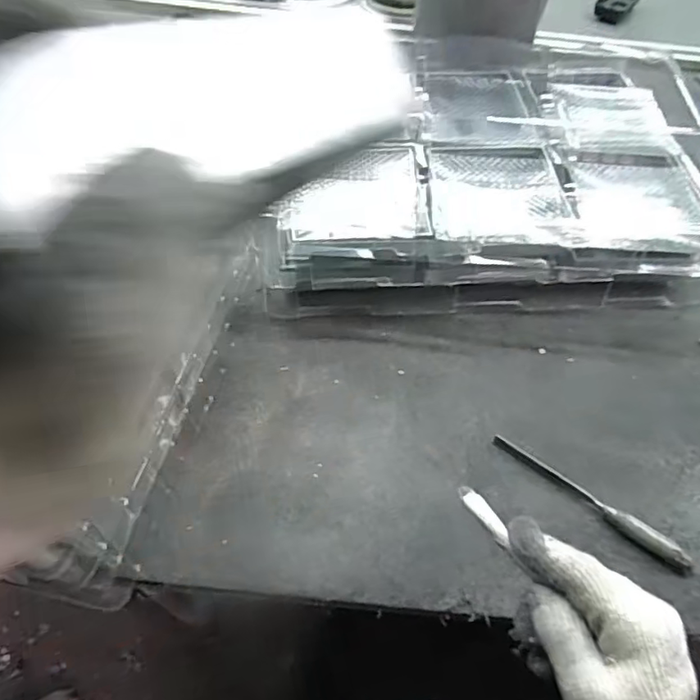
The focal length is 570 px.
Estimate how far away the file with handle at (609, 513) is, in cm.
48.4
